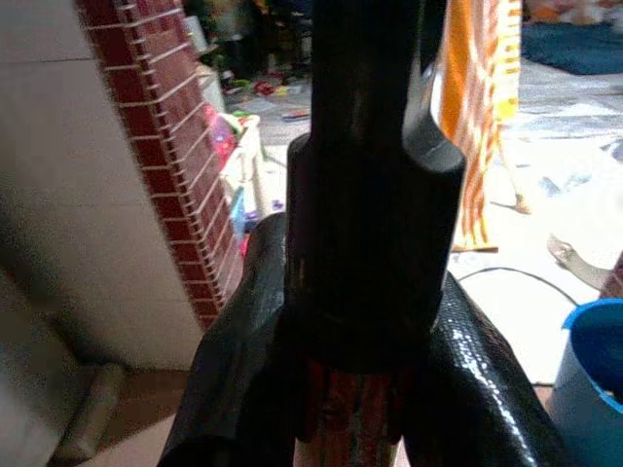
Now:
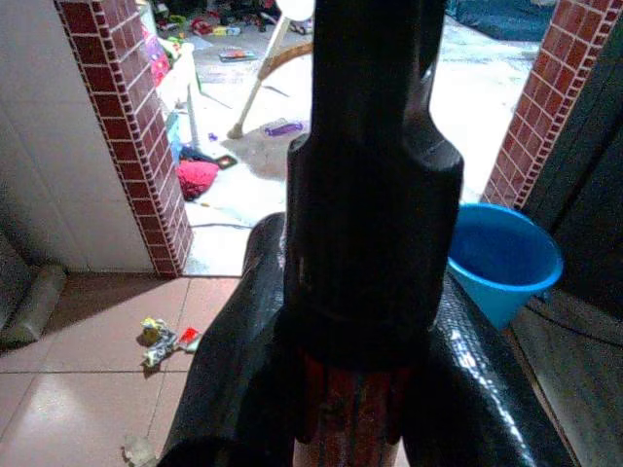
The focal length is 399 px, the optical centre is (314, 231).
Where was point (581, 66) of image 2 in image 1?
out of view
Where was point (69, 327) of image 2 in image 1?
[127, 440]
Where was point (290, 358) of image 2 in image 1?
on the gripper
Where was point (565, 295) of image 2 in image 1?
out of view
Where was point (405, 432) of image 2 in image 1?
on the gripper
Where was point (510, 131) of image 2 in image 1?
out of view
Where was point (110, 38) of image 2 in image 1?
[172, 136]
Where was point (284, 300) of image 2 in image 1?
on the gripper
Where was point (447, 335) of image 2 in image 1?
on the gripper
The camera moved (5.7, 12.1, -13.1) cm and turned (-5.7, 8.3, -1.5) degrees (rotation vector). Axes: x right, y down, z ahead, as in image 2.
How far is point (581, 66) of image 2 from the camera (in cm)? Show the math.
Same point in image 1: out of view, so can't triangulate
Depth ≈ 72.2 cm
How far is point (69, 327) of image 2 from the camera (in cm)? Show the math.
Same point in image 1: (127, 440)
Lens distortion: small
Without the rotation = (127, 440) rotated by (5.7, -8.3, 1.5) degrees = (57, 401)
Shift in y = 401 - 327 = 74 px
Pixels from centre = 401 - 231 = 170 px
Depth = (focal length × move down - pixels from centre × move ahead) / shift = (399 × 12.1 - 170 × (-13.1)) / 74 = (4827.9 - (-2227)) / 74 = 7054.9 / 74 = 95.3 cm
